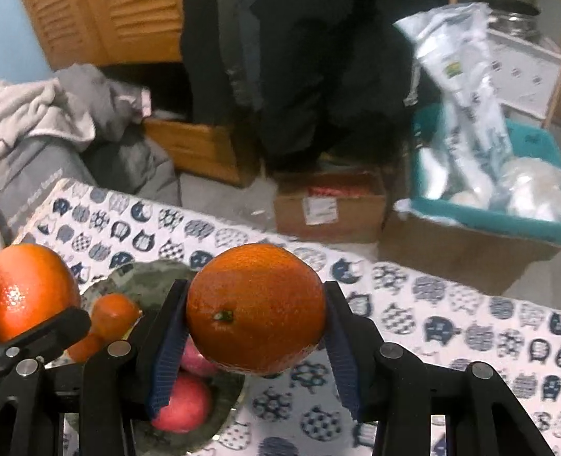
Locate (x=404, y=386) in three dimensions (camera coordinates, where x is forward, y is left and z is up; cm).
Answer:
(6.6, -3.0, -3.8)

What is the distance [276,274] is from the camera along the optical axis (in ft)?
0.32

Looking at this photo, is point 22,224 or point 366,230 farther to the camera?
point 366,230

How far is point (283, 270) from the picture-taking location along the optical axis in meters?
0.10

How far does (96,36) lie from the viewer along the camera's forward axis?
67.4cm

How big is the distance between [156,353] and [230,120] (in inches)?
24.86

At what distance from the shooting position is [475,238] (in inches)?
18.97

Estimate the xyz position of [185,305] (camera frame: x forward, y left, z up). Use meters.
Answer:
(0.105, 0.032, -0.027)

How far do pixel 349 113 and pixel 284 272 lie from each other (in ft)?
1.84

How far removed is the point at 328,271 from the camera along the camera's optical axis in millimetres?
373

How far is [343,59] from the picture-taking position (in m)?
0.51

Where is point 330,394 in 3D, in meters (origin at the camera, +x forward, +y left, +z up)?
(0.282, -0.051, -0.163)

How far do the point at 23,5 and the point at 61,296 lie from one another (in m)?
1.23

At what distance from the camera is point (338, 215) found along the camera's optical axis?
2.450 feet

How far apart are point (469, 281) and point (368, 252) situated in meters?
0.28

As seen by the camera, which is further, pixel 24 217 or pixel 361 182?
pixel 361 182

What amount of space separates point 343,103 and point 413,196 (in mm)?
230

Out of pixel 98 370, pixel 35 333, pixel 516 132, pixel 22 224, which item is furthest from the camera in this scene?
pixel 516 132

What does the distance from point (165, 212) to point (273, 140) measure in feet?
0.83

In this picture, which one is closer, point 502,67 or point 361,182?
point 502,67

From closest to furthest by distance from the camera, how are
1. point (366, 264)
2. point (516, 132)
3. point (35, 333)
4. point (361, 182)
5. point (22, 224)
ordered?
1. point (35, 333)
2. point (366, 264)
3. point (22, 224)
4. point (516, 132)
5. point (361, 182)

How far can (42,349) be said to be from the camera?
4.10 inches

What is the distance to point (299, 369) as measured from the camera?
0.31 meters
